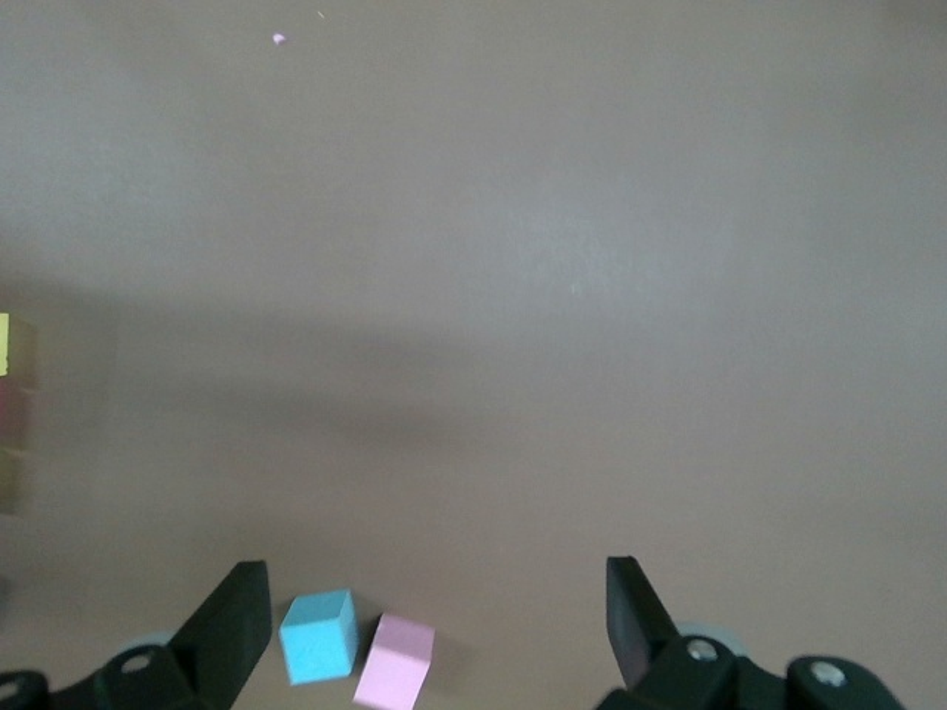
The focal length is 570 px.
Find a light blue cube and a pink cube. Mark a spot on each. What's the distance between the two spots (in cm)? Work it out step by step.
Light blue cube: pixel (317, 629), depth ≈ 54.9 cm
Pink cube: pixel (400, 657), depth ≈ 55.6 cm
Difference across the image ≈ 8.5 cm
Depth difference = 55.6 − 54.9 = 0.7 cm
Distance = √(difference across the image² + depth difference²) = √(8.5² + 0.7²) = 8.5 cm
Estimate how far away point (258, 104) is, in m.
0.546
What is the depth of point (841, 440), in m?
0.583
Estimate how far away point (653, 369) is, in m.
0.576
